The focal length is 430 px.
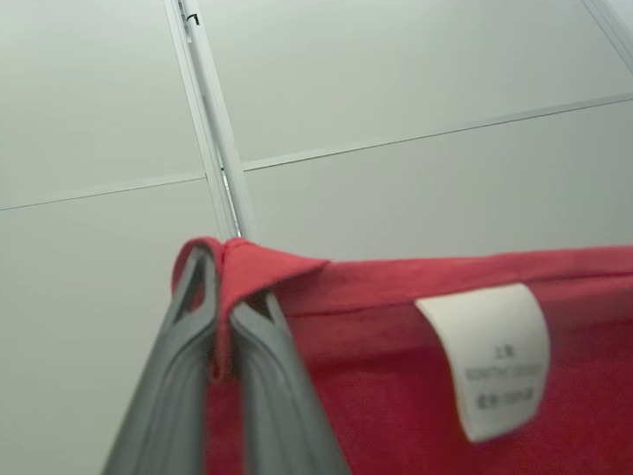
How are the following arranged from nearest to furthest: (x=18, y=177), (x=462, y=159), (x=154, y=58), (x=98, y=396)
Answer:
(x=98, y=396) < (x=18, y=177) < (x=154, y=58) < (x=462, y=159)

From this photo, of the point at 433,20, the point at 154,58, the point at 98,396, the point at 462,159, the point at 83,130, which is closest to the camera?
the point at 98,396

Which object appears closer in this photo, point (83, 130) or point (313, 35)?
point (83, 130)

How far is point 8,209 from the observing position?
0.712 m

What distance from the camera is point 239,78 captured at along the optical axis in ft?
3.103

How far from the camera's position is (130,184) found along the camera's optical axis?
31.14 inches

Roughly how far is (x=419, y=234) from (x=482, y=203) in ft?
0.539

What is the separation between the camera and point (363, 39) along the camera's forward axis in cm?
105.8

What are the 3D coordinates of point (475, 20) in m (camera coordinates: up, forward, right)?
(0.552, 1.151, 0.398)

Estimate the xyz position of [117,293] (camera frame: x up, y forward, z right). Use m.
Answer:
(-0.101, 0.715, -0.352)

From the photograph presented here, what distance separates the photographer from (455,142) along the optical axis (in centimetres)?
101.0

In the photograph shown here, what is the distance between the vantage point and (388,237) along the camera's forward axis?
2.942 feet

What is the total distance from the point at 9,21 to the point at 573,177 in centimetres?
131.5

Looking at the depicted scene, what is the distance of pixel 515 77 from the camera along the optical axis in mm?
1111

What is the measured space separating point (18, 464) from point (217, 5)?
1.036 meters

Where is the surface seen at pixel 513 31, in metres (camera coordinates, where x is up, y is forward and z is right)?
(0.522, 1.163, 0.493)

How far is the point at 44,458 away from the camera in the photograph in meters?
0.602

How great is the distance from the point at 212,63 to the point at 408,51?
1.548ft

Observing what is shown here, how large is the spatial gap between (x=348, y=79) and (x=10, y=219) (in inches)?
30.89

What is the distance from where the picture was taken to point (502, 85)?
109.6 centimetres

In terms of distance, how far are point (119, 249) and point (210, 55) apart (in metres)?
0.502

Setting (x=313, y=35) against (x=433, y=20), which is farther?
(x=433, y=20)

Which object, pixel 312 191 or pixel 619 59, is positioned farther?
pixel 619 59
